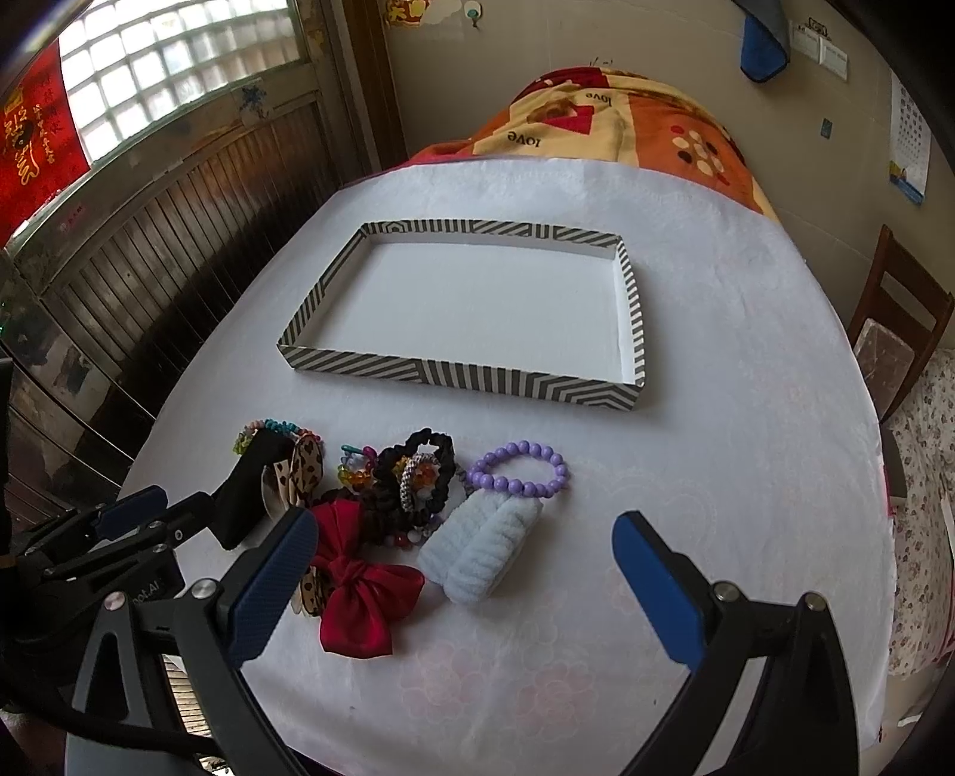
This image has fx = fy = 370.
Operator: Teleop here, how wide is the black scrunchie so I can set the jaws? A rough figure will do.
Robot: 5 cm
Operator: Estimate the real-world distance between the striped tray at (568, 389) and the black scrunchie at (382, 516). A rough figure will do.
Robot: 17 cm
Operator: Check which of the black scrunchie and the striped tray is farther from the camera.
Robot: The striped tray
